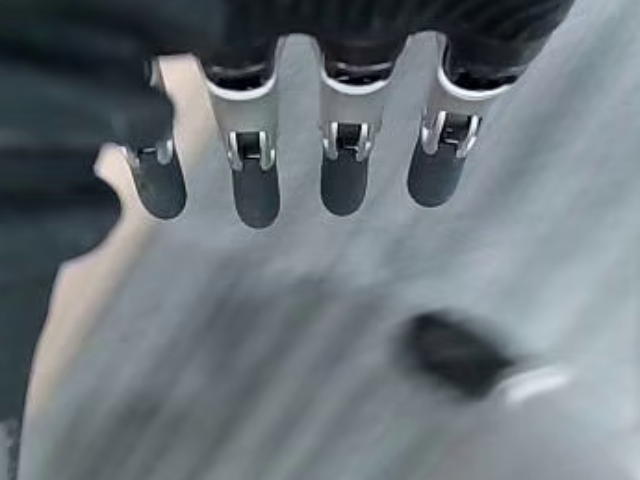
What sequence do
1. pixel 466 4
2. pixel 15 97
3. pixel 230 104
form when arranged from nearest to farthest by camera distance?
1. pixel 15 97
2. pixel 466 4
3. pixel 230 104

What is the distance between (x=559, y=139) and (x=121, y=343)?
46.5cm

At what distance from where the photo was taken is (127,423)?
22.64 inches

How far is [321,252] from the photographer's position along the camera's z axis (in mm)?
595

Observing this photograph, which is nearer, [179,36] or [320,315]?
[179,36]

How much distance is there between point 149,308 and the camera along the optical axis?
1.949 feet

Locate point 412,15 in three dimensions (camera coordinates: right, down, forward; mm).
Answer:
(10, -26, 79)

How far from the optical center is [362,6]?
0.246 ft

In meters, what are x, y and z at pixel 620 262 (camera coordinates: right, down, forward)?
(0.267, 0.024, 0.581)

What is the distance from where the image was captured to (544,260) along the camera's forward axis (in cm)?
58.4

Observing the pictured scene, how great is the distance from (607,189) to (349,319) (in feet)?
0.838

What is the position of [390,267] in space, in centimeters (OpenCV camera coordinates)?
(6.7, 2.8, 58.9)

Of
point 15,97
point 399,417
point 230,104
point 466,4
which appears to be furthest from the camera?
point 399,417

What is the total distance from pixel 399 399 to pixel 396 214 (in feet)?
0.590

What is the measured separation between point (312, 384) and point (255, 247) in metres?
0.151

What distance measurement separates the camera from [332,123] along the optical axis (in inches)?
6.92

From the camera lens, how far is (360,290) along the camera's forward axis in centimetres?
58.7

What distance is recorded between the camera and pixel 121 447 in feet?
1.873

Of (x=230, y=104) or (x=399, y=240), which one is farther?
(x=399, y=240)

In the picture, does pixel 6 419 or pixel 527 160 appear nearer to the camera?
pixel 6 419

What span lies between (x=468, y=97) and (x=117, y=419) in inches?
21.23

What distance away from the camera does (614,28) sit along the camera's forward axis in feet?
2.012

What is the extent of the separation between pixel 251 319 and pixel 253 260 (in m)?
0.061
